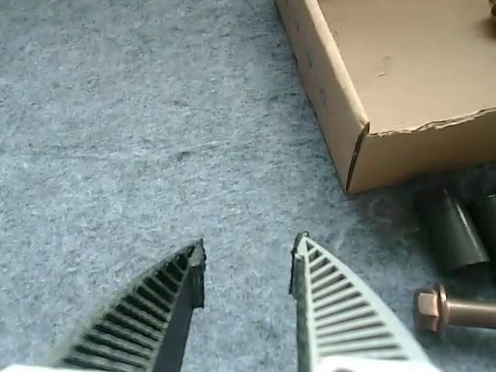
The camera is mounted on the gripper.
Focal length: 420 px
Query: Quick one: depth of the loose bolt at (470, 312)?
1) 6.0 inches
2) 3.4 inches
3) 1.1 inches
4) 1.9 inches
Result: 1)
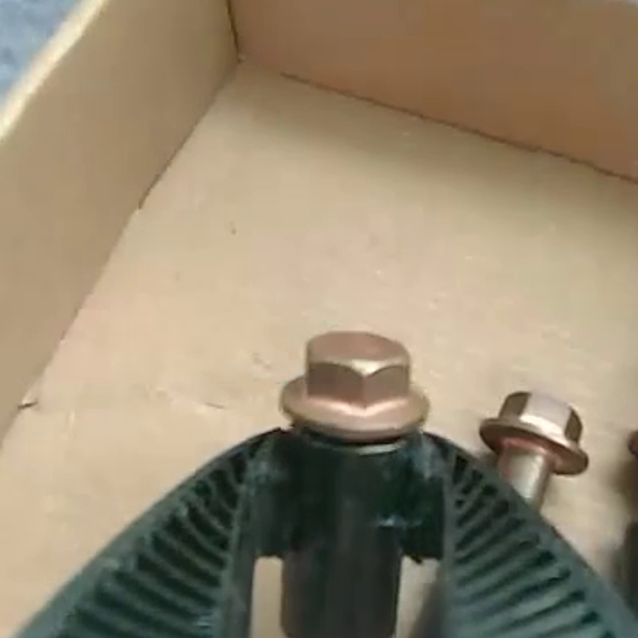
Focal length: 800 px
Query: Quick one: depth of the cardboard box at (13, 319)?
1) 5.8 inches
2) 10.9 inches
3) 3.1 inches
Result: 1)
